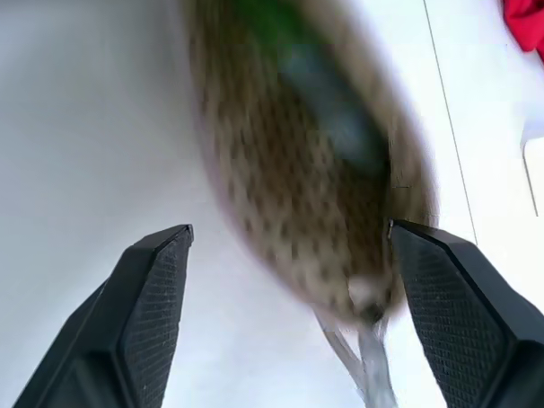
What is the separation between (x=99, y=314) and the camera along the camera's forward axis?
6.1 centimetres

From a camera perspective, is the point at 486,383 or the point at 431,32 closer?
the point at 486,383

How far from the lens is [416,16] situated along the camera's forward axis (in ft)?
0.956

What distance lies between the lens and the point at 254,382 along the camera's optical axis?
0.518ft

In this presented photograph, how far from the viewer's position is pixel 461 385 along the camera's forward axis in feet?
0.226

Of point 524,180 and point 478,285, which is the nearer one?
point 478,285

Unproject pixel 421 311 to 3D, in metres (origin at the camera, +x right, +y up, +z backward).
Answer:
(0.036, -0.026, -0.086)

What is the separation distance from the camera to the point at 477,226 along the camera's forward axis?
0.292 metres

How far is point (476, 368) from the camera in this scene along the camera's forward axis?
6.4cm

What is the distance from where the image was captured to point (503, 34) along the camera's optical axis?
38.5 cm

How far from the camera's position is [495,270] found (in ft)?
0.227

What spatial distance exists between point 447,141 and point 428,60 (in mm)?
70

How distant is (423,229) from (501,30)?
41.4 cm

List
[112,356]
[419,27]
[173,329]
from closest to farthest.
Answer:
[112,356], [173,329], [419,27]

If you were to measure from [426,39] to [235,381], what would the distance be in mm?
298

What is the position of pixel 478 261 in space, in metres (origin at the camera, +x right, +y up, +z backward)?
(0.042, -0.012, -0.072)

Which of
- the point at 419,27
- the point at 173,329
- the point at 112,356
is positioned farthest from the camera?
the point at 419,27

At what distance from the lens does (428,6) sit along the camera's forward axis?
312 mm

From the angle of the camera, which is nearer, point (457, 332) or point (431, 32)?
point (457, 332)

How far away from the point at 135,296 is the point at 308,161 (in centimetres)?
10.9

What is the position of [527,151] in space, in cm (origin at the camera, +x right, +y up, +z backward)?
(26.2, 5.4, -35.8)
